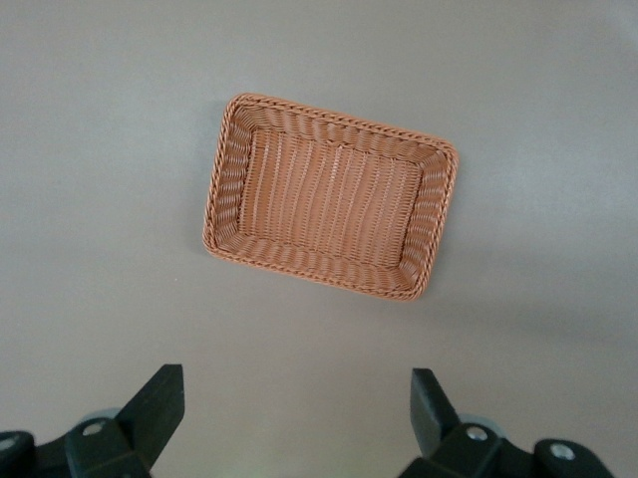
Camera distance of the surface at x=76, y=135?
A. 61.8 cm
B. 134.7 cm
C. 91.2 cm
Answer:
A
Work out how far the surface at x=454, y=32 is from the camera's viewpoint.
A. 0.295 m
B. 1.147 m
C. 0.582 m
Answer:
C
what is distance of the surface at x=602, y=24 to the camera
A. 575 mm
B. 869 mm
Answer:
A
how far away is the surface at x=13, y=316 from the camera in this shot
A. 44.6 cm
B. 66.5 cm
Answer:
B
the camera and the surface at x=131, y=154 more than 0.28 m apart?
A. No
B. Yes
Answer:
B
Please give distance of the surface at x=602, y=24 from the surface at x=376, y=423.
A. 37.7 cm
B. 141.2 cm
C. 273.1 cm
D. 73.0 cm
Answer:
D
